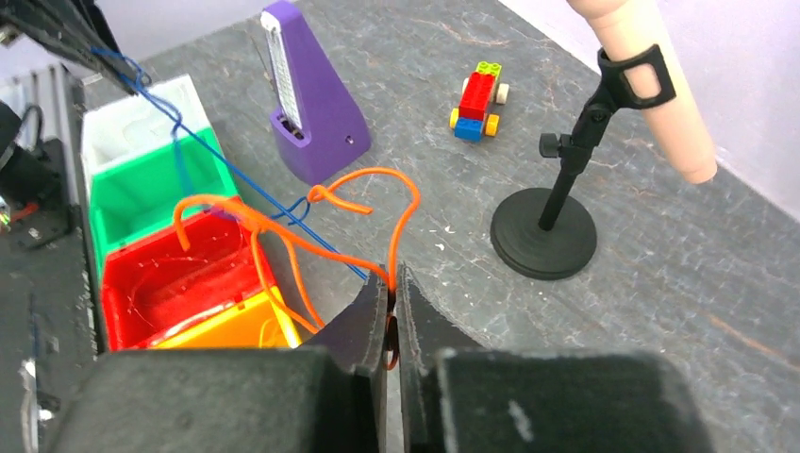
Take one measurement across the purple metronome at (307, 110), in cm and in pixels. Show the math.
True span ~ 16.8 cm
Opposite edges: (268, 47), (342, 168)
Span in the image = sqrt((342 - 268)**2 + (168 - 47)**2) = 142 px
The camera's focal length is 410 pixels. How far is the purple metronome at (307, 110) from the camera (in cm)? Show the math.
Distance from the camera = focal length * true span / span in the image = 410 * 16.8 / 142 = 48.5 cm
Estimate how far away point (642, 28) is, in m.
0.245
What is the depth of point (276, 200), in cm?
52.4
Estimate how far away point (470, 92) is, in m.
0.501
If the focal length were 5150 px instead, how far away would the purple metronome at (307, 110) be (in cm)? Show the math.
Distance from the camera = focal length * true span / span in the image = 5150 * 16.8 / 142 = 609.3 cm
